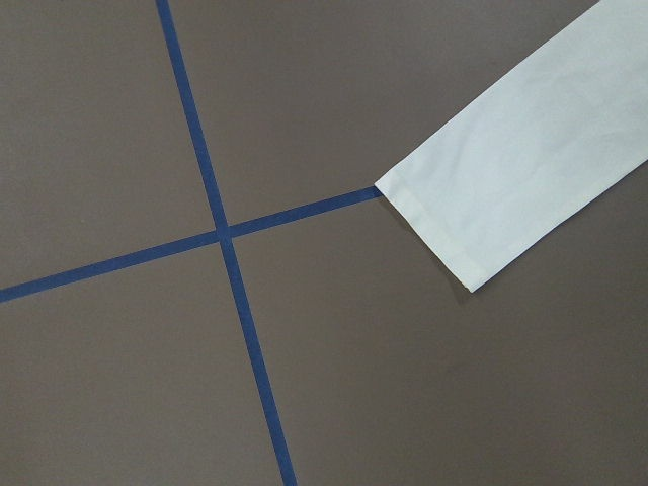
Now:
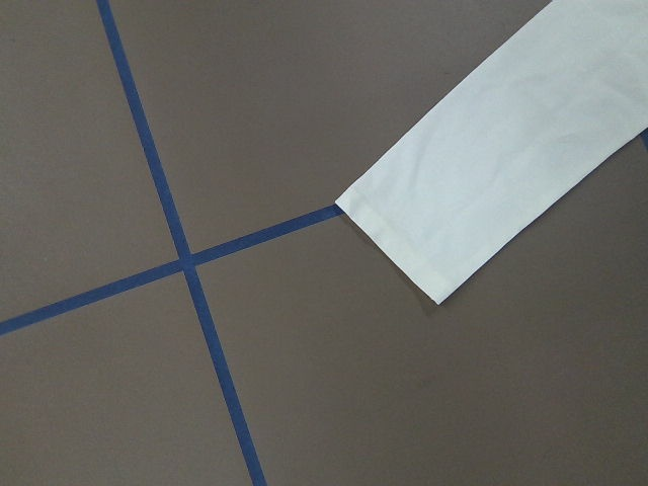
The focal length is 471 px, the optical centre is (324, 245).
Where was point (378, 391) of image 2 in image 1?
[406, 374]
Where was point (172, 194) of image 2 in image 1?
[213, 165]
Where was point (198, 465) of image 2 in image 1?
[223, 435]
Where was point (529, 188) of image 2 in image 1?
[568, 183]
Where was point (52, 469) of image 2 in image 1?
[77, 429]
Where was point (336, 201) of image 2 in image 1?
[376, 184]
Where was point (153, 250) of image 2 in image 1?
[190, 219]
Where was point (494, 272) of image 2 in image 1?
[529, 265]
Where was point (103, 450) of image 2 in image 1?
[130, 413]
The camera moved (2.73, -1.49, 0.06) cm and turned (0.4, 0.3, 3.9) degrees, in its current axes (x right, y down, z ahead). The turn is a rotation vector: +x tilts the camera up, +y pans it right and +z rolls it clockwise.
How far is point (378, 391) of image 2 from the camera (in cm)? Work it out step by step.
Same point in image 1: (406, 374)
Lens distortion: small
With the camera's turn undone = (406, 374) rotated by (-0.4, -0.3, -3.9) degrees = (412, 372)
Shift in x = 412 − 378 = 34 px
Pixels from centre = 412 − 324 = 88 px
Depth = (focal length × move right − pixels from centre × move ahead) ÷ shift = (471 × 2.73 − 88 × 0.06) ÷ 34 = (1285.83 − 5.28) ÷ 34 = 1280.55 ÷ 34 = 37.7 cm
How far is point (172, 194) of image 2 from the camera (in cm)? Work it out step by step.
Same point in image 1: (213, 165)
Lens distortion: small
With the camera's turn undone = (213, 165) rotated by (-0.4, -0.3, -3.9) degrees = (205, 176)
Shift in x = 205 − 172 = 33 px
Pixels from centre = 205 − 324 = -119 px
Depth = (focal length × move right − pixels from centre × move ahead) ÷ shift = (471 × 2.73 − (-119) × 0.06) ÷ 33 = (1285.83 − (-7.14)) ÷ 33 = 1292.97 ÷ 33 = 39.2 cm
